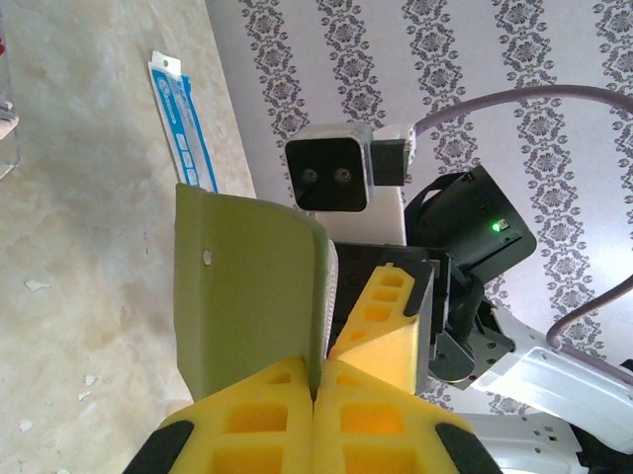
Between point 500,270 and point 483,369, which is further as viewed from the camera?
point 483,369

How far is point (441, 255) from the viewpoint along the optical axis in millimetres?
206

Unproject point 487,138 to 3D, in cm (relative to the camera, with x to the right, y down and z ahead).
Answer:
(29.5, -16.9, 64.3)

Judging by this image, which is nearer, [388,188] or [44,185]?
[388,188]

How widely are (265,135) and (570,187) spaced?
525 mm

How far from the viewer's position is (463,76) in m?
0.636

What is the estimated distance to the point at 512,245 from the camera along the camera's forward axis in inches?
10.14

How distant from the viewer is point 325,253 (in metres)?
0.088

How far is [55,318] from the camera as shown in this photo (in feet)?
0.793

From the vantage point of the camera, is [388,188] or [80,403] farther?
[80,403]

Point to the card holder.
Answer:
(246, 287)

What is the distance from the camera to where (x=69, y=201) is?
27.2 centimetres

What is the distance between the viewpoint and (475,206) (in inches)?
9.81

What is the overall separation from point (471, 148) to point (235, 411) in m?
0.672

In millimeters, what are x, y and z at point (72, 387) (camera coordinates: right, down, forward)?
(-149, 93, 242)

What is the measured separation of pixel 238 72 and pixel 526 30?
18.99 inches

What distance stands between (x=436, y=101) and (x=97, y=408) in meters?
0.633

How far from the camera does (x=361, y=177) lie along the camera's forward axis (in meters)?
0.194
